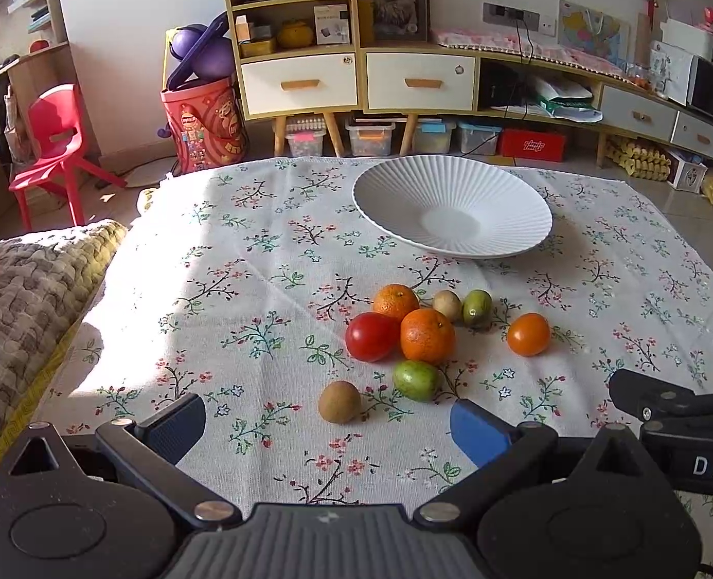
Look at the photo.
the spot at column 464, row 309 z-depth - 29.8 centimeters
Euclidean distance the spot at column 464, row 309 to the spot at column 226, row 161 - 119.7 centimeters
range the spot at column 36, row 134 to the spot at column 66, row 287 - 128.6 centimeters
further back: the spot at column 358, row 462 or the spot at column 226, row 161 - The spot at column 226, row 161
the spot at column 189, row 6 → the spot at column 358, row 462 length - 154.9 centimeters
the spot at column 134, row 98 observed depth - 125.4 centimeters
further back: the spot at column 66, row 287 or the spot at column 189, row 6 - The spot at column 189, row 6
